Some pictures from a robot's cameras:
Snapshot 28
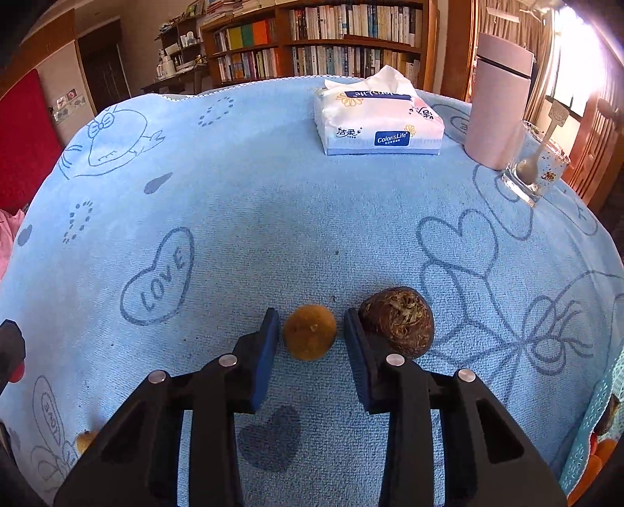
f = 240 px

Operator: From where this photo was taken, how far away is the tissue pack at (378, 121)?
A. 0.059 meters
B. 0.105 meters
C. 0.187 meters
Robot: C
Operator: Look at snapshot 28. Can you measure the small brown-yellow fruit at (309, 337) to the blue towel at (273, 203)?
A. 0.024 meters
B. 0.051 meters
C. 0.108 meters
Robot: C
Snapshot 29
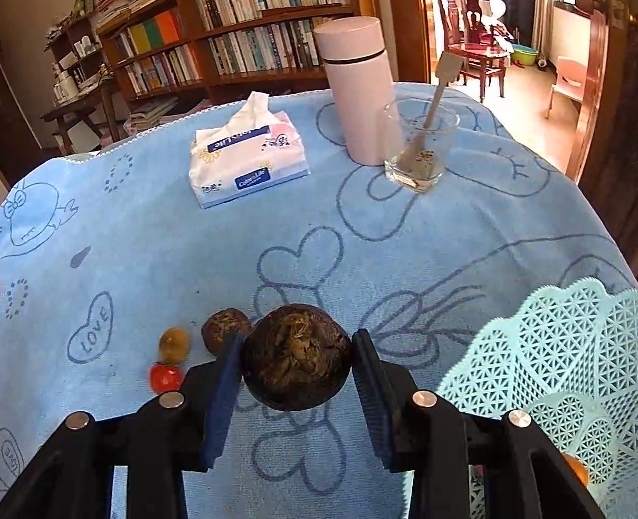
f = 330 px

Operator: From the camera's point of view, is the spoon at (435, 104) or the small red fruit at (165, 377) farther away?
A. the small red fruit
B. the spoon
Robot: B
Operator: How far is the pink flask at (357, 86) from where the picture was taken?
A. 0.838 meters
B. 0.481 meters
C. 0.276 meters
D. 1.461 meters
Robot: C
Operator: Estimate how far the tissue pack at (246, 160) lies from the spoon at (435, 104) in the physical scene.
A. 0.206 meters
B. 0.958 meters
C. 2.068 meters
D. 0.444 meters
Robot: A
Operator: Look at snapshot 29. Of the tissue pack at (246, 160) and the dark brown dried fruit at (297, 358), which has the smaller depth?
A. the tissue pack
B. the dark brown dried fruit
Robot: B
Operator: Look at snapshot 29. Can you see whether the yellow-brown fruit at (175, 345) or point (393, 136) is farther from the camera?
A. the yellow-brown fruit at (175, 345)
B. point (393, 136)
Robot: B
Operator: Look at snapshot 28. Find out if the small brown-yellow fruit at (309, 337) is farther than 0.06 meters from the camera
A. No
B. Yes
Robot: B
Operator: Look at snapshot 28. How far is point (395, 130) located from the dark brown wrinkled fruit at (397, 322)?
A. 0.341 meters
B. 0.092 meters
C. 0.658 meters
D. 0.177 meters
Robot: D
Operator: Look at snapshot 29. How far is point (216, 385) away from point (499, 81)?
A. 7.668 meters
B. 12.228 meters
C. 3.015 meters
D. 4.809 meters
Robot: C
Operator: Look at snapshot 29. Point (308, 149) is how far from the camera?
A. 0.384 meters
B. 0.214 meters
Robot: A
